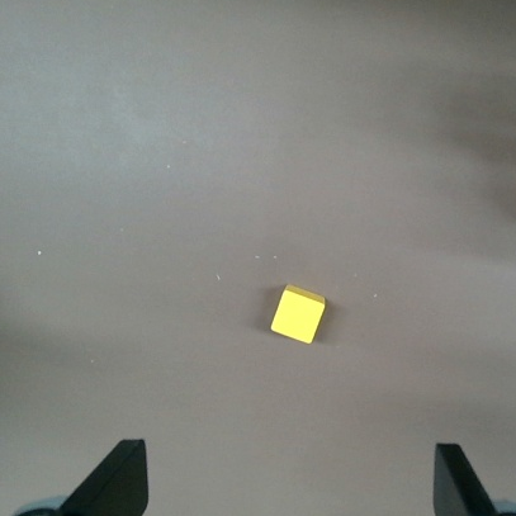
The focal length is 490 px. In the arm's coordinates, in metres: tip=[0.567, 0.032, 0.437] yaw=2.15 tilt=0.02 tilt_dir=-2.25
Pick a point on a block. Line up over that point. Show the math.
Block: pixel (299, 313)
Going straight down, the gripper lands at: (317, 289)
Offset right in the image ~ -0.020 m
Offset up in the image ~ -0.021 m
Image right, in the arm's axes = (cos(yaw), sin(yaw)) = (cos(2.15), sin(2.15)) = (-0.547, 0.837)
Image up, in the arm's axes = (-sin(yaw), cos(yaw)) = (-0.837, -0.547)
Move = offset right * image right + offset up * image up = -0.020 * (-0.547, 0.837) + (-0.021) * (-0.837, -0.547) = (0.029, -0.005) m
Target = tip + move = (0.567, 0.032) + (0.029, -0.005) = (0.596, 0.027) m
Distance to move = sqrt(0.029**2 + (-0.005)**2) = 0.029 m
Already lined up (within 0.02 m)? 0.029 >= 0.02, so no
